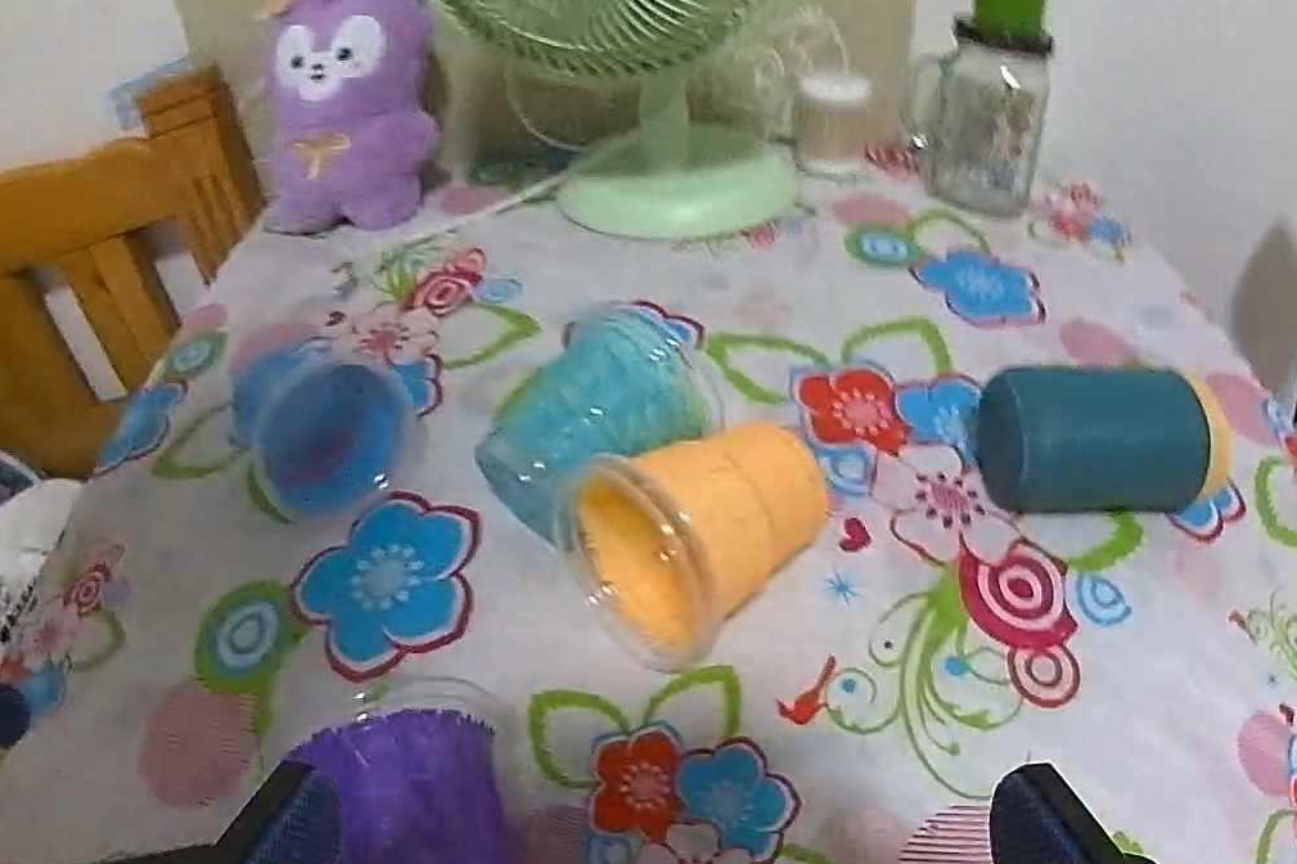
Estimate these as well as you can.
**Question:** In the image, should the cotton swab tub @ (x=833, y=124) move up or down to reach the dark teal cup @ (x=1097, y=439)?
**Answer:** down

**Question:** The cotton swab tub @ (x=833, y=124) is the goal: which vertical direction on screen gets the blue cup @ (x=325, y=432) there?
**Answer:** up

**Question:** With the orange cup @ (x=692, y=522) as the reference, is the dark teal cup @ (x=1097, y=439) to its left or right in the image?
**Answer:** right

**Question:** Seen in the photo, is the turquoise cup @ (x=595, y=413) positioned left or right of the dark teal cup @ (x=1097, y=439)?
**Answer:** left

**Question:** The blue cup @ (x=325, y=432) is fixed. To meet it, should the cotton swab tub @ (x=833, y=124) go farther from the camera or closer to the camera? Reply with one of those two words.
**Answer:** closer

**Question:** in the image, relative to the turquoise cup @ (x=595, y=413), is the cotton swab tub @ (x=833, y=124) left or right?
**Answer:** right

